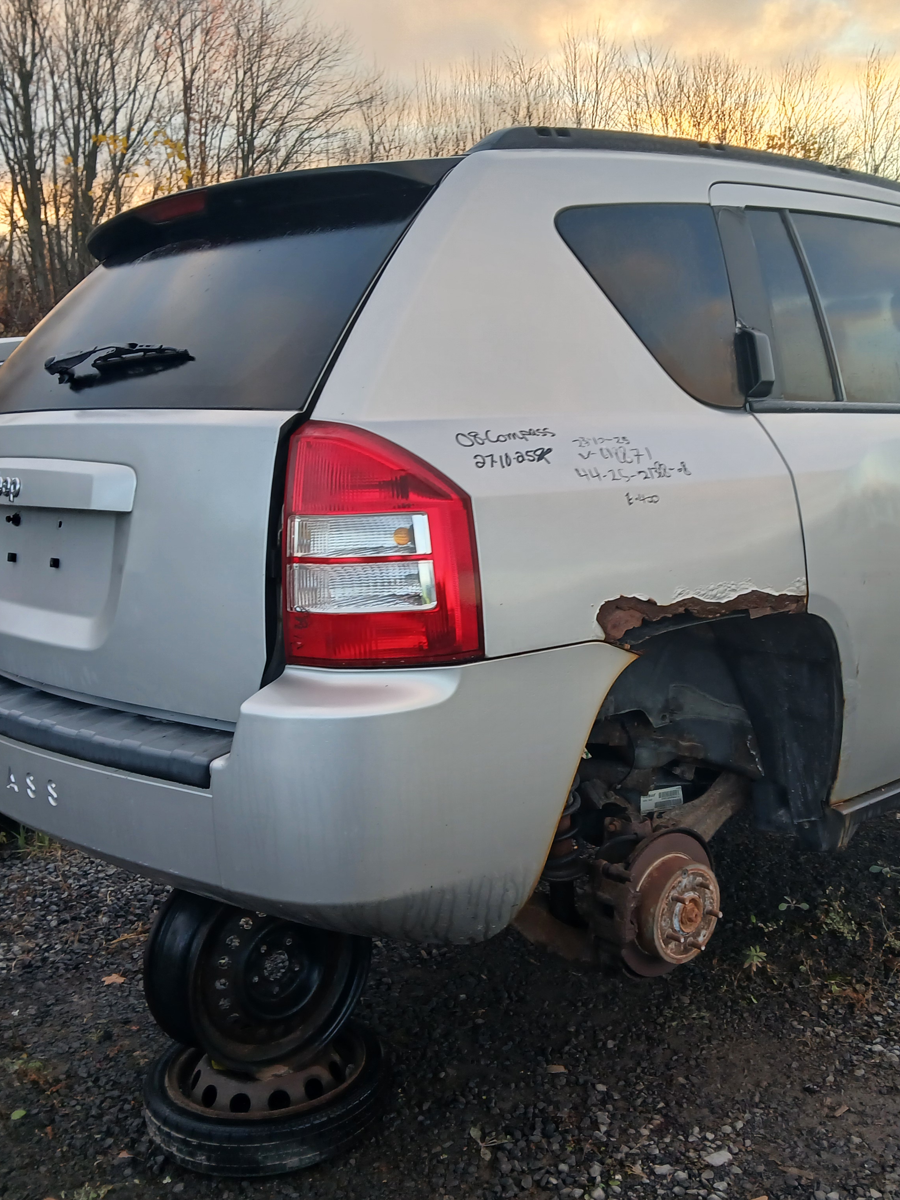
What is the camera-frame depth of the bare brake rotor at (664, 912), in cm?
217.9
